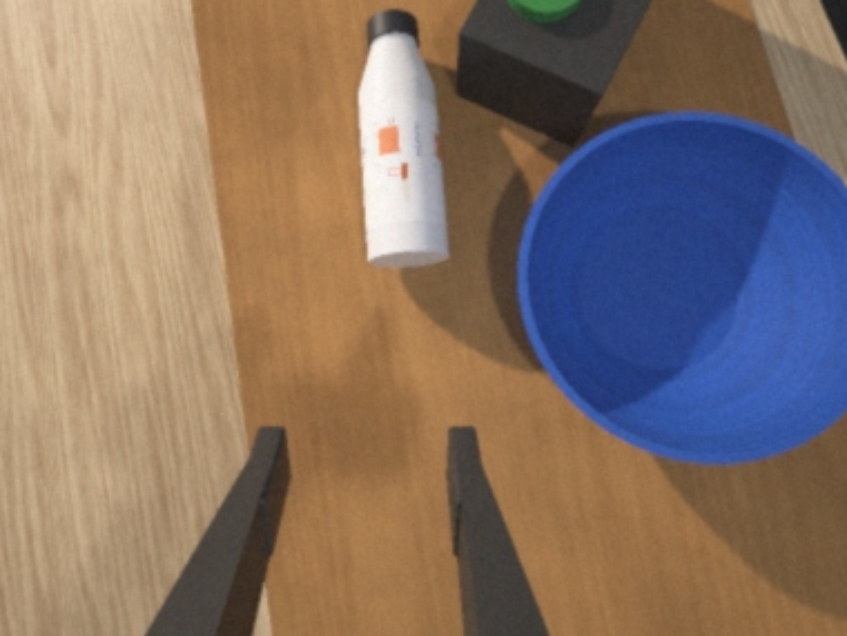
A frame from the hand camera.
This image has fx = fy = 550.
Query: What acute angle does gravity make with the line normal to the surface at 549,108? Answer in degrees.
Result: 90°.
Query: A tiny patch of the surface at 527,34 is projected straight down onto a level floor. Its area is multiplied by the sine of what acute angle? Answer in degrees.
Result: 90°.
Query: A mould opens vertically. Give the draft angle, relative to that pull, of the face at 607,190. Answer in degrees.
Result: 44°.
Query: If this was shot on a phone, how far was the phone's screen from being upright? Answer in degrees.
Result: 84°.
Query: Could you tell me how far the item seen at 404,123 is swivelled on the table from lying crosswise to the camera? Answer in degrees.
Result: 86°.
